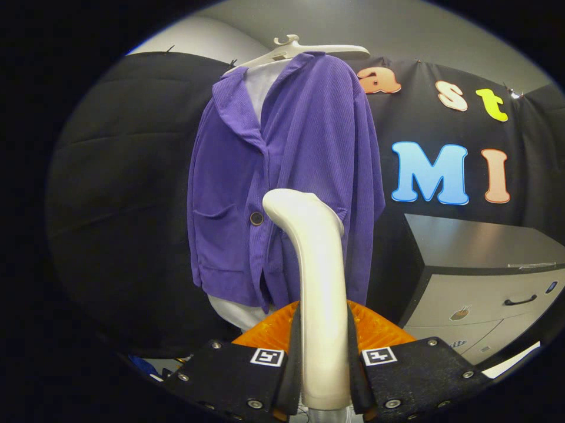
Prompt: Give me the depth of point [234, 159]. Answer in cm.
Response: Approximately 32.5 cm

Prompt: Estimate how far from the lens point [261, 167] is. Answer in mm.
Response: Approximately 286 mm

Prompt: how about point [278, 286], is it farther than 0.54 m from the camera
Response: No

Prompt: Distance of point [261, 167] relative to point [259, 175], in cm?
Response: Approximately 1.5 cm

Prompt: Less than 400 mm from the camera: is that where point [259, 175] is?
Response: Yes

